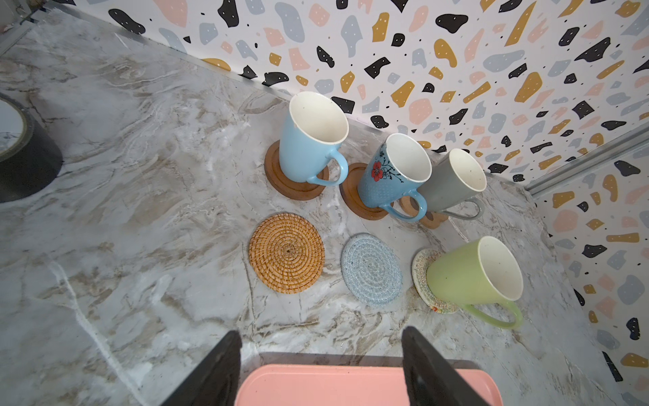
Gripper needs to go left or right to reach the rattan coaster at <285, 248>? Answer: left
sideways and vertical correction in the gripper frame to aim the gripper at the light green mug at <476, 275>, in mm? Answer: right 210; down 114
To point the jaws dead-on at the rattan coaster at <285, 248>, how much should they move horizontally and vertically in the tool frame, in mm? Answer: left 46; down 94
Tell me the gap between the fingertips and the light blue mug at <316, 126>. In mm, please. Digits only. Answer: 295
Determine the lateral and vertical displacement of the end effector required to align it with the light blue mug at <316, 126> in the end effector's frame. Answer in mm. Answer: left 1; up 46
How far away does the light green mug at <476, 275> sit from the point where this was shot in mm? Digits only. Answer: 300
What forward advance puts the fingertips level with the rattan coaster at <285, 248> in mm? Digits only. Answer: 202
